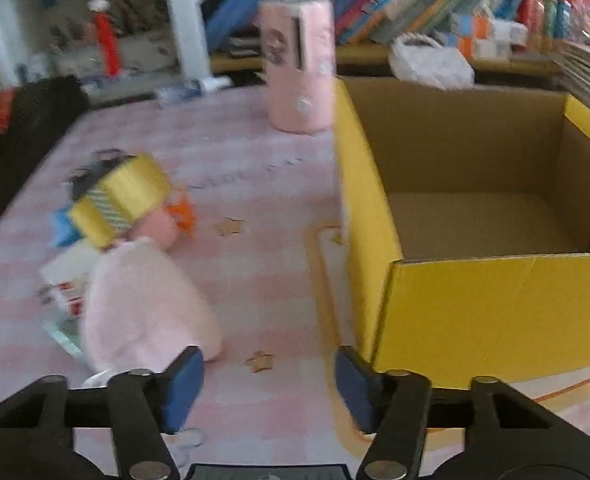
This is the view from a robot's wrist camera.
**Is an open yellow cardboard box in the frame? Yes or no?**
Yes.

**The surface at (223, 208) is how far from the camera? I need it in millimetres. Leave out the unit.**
377

